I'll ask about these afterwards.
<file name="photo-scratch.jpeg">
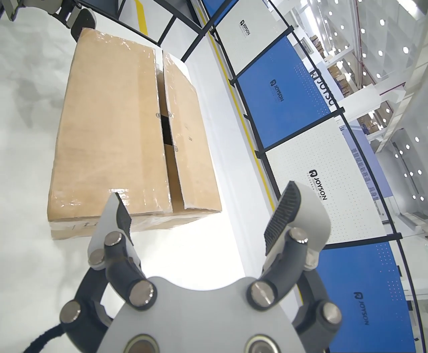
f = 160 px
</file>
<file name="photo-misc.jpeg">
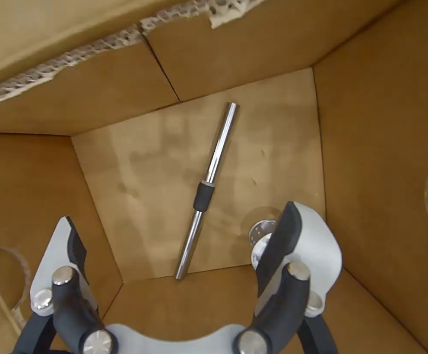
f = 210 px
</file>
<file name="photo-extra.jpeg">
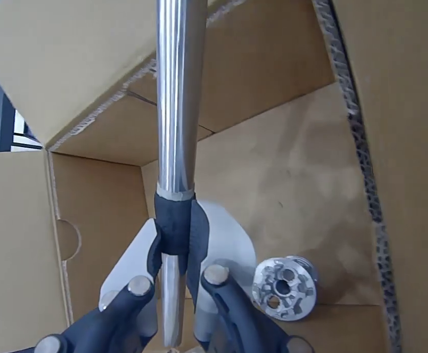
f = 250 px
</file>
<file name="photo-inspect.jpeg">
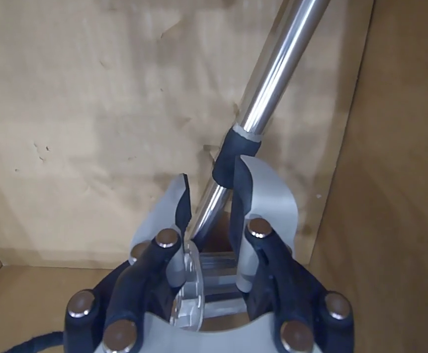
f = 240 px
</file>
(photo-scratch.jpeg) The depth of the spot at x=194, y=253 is 0.43 m.
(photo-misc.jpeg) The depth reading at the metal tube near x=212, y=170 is 0.25 m.
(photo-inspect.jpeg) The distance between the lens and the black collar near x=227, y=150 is 0.15 m.
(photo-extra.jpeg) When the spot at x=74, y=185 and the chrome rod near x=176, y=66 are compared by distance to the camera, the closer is the chrome rod near x=176, y=66.
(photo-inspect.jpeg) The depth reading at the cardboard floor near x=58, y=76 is 0.16 m.
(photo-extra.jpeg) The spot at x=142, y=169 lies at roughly 0.41 m from the camera.
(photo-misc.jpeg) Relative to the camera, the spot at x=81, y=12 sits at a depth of 0.09 m.
